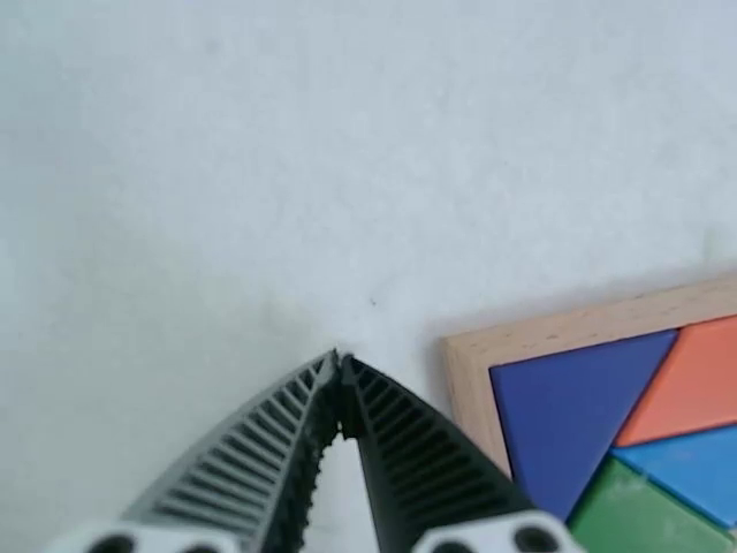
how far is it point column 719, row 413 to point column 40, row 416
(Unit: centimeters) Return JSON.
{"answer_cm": 18}

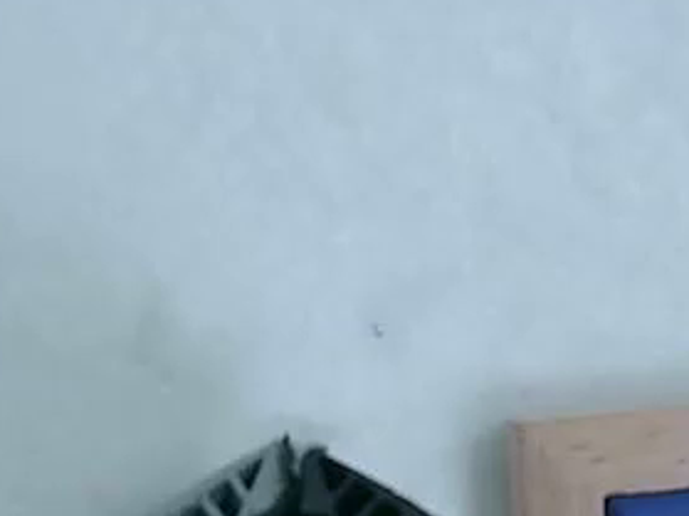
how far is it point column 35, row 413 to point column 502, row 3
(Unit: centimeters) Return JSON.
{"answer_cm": 8}

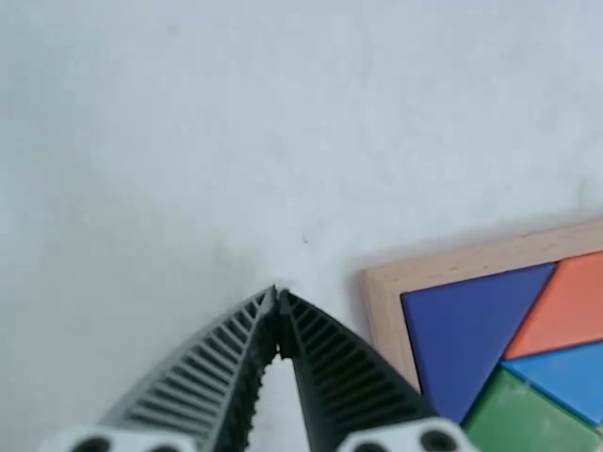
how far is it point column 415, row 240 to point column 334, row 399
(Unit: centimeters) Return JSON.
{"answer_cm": 7}

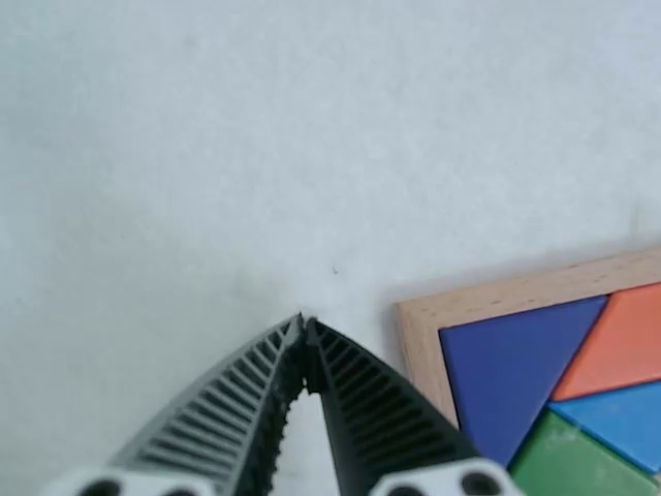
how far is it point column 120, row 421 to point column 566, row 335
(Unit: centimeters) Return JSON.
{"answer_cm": 14}

